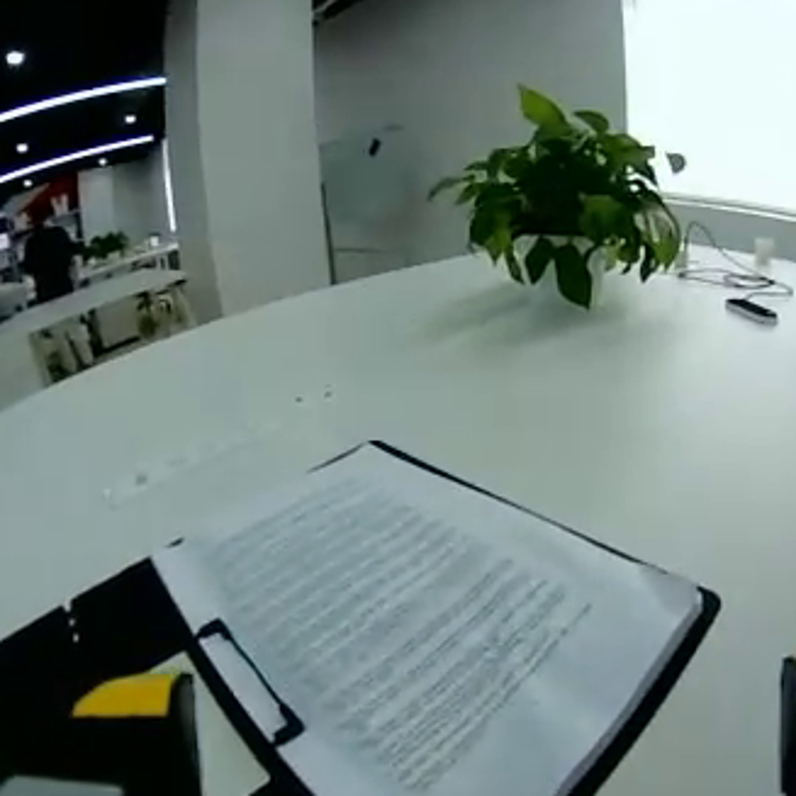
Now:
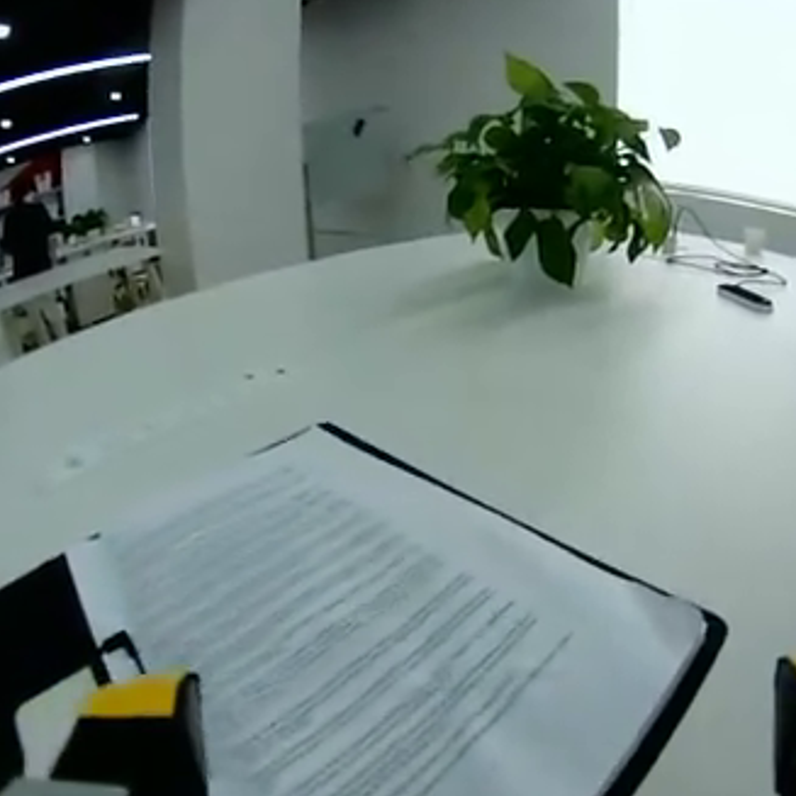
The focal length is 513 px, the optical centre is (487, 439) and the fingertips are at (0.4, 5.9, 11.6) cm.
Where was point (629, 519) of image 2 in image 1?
[640, 515]
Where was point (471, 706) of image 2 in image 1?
[518, 657]
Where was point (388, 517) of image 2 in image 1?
[441, 517]
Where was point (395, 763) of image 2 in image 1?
[460, 702]
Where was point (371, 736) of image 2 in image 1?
[440, 683]
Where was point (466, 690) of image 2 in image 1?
[513, 645]
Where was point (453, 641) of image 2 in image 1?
[502, 609]
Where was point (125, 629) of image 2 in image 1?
[220, 617]
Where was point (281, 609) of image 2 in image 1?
[359, 593]
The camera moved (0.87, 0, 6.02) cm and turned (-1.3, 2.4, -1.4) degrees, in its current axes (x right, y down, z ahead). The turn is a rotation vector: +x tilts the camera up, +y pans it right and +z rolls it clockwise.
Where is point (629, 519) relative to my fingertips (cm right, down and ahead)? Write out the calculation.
Match in image 1: (640, 515)
Lens distortion: too large to triangulate
Depth by eye ≈ 29.0 cm
Right of the camera ≈ 8.3 cm
Down from the camera ≈ 4.7 cm
Offset = (right, down, depth) - fingertips = (8.3, 4.7, 29.0) - (0.4, 5.9, 11.6) = (7.9, -1.2, 17.4) cm
Would closing now pinch that exact spot? no
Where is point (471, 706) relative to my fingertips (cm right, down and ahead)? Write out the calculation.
Match in image 1: (518, 657)
Lens distortion: too large to triangulate
Depth by eye ≈ 17.4 cm
Right of the camera ≈ -0.6 cm
Down from the camera ≈ 10.0 cm
Offset = (right, down, depth) - fingertips = (-0.6, 10.0, 17.4) - (0.4, 5.9, 11.6) = (-1.0, 4.1, 5.8) cm
Would closing now pinch that exact spot? no
